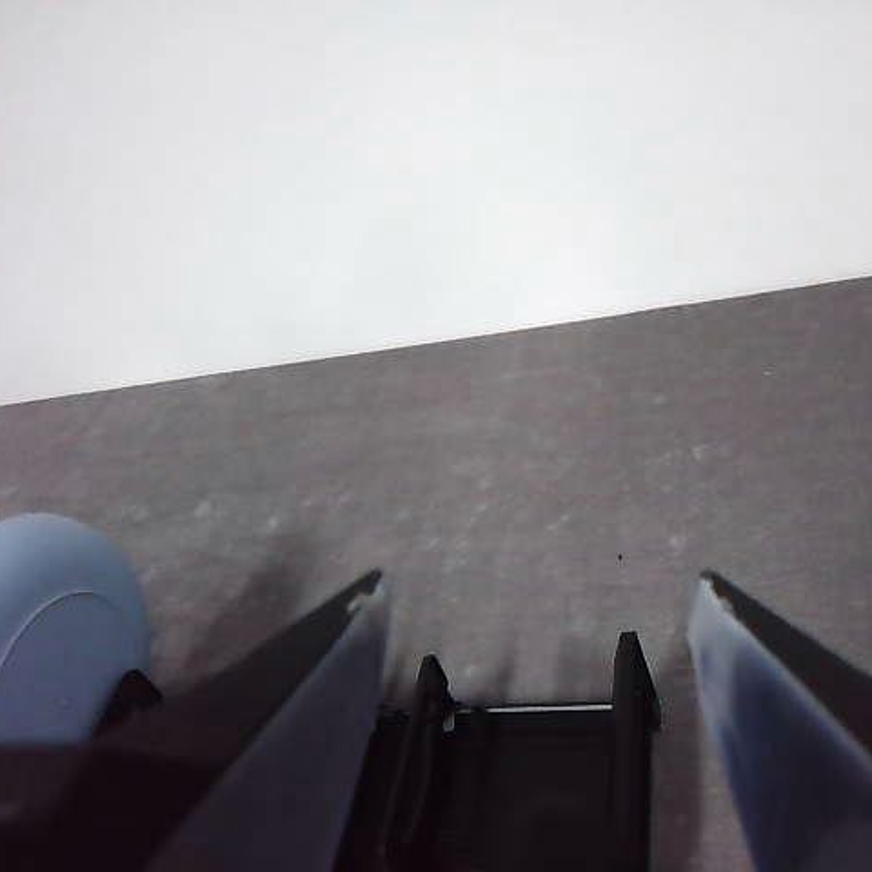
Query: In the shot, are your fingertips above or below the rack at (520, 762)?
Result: above
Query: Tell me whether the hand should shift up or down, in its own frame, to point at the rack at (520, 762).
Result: down
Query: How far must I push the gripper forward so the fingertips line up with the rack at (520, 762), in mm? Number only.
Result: 242
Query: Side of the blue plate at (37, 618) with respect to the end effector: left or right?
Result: left
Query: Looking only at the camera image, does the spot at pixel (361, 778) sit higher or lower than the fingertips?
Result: lower
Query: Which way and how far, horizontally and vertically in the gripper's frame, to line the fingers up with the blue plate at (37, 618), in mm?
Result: left by 245, down by 156
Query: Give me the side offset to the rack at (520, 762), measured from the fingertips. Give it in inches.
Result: left by 0.5
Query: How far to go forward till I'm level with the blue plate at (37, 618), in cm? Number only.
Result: 22.5
